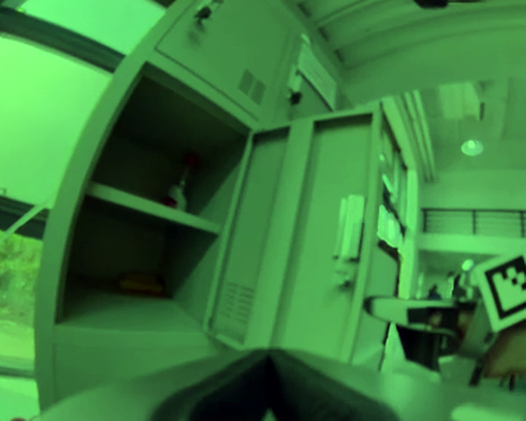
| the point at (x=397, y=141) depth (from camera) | 185 in |
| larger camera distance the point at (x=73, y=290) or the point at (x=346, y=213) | the point at (x=73, y=290) |
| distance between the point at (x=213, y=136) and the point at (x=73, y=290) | 18 in |
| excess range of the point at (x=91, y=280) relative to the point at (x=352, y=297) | 9 in |
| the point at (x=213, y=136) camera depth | 20 in |
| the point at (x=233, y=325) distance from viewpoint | 12 in |
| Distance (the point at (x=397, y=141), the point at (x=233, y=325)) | 232 in |
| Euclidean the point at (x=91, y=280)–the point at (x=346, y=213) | 25 in |
